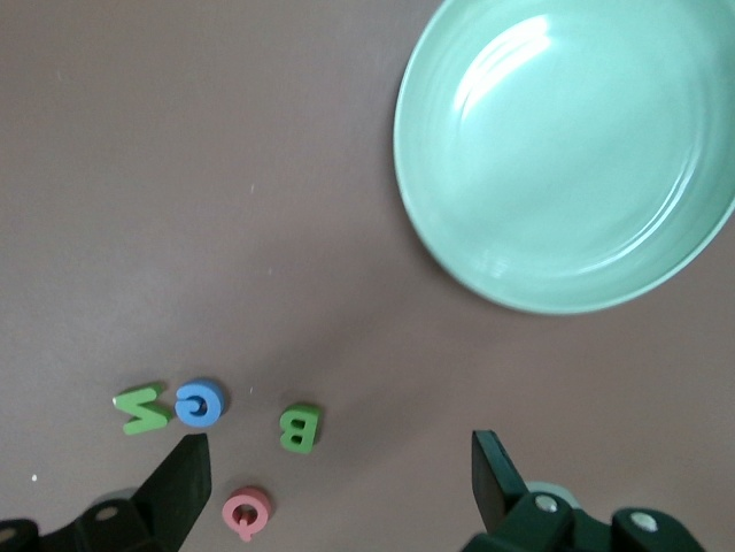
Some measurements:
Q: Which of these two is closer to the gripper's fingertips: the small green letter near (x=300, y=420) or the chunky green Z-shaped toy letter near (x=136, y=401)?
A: the small green letter
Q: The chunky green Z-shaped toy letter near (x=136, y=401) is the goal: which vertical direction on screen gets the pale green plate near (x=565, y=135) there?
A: down
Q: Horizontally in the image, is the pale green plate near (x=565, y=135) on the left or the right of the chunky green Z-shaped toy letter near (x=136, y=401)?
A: right
